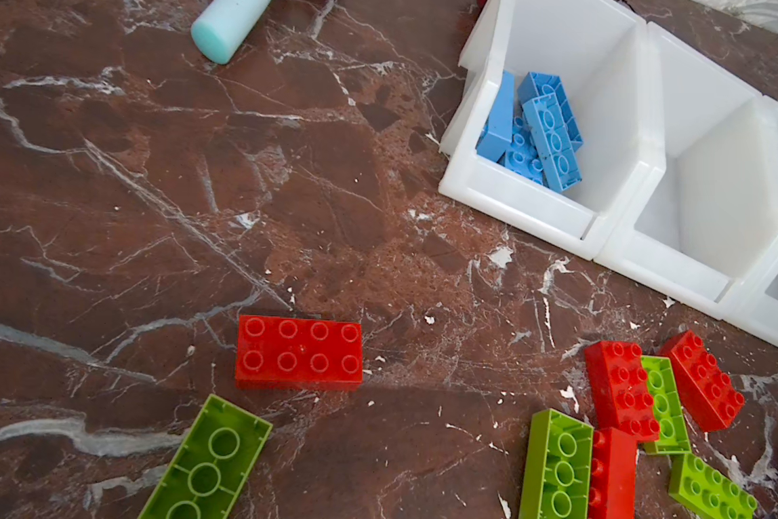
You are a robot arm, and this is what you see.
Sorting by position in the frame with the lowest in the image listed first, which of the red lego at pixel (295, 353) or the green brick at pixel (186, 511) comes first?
the green brick
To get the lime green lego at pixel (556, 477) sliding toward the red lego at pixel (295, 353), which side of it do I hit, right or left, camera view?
right
